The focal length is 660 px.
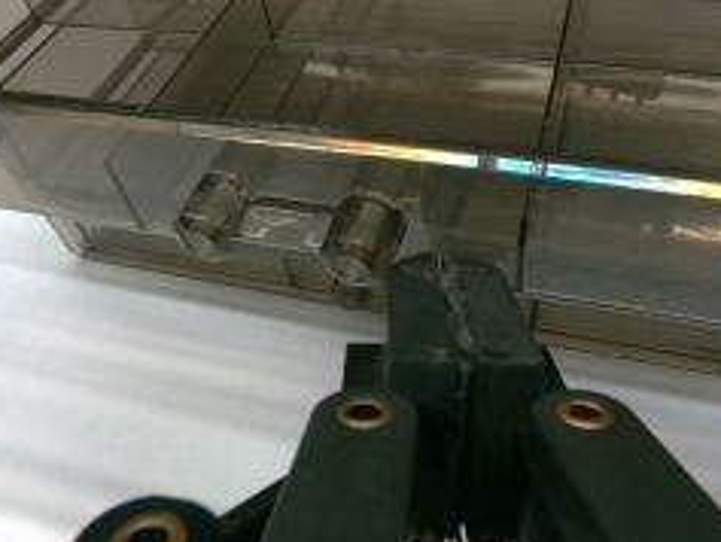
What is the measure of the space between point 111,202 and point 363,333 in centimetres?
8.0

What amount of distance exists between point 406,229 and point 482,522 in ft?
0.130

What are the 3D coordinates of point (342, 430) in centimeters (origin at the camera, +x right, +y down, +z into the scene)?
(-0.2, 1.6, 6.5)

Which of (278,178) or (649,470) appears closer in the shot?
(649,470)

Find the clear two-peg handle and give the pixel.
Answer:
(287, 226)

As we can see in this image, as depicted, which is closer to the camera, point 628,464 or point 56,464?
point 628,464

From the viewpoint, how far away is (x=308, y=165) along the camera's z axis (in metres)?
0.090

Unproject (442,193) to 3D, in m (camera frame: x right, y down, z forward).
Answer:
(0.011, -0.010, 0.087)

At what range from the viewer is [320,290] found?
196mm

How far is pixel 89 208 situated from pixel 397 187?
91 millimetres

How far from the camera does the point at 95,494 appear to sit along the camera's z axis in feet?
0.562

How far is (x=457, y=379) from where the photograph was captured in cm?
7.2

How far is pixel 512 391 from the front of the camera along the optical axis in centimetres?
7.2

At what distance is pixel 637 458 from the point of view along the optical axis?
0.202 ft

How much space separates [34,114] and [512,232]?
0.279 ft

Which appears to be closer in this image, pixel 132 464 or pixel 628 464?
pixel 628 464

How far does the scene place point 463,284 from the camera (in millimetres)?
87

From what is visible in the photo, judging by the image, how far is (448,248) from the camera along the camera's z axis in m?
0.094
